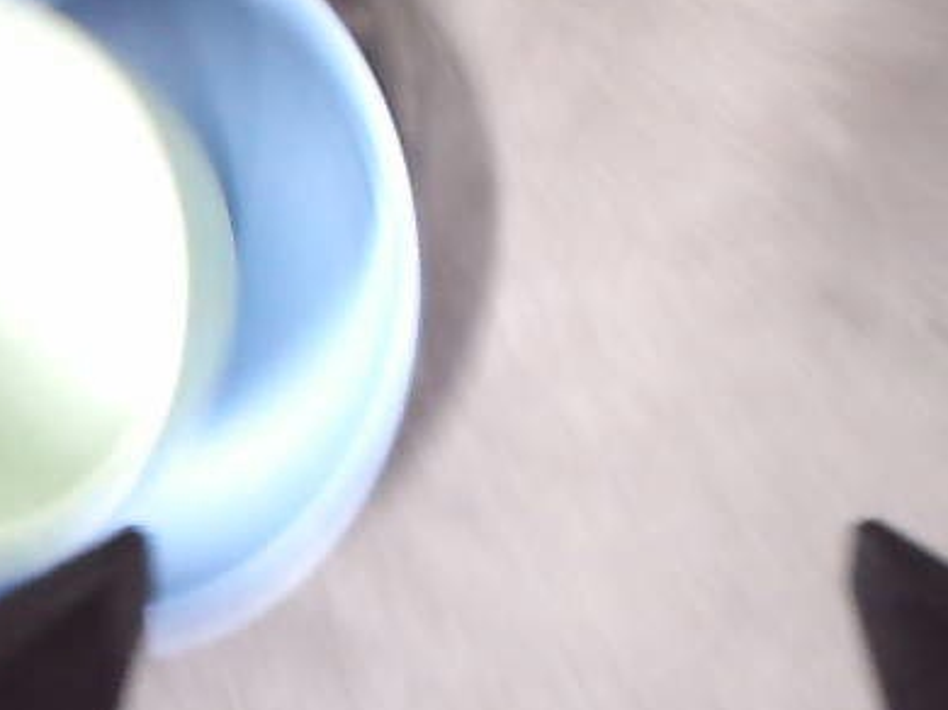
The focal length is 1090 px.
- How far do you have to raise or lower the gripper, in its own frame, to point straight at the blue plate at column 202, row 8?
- For the arm to point straight at the blue plate at column 202, row 8, its up/down shift in the gripper frame is 1.5 in up.
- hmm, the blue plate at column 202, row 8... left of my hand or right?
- The lateral correction needed for the blue plate at column 202, row 8 is to the left.
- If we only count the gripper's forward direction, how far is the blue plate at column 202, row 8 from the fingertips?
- Moving straight along its axis, the tool tip reaches the level of the blue plate at column 202, row 8 after 7.6 in.
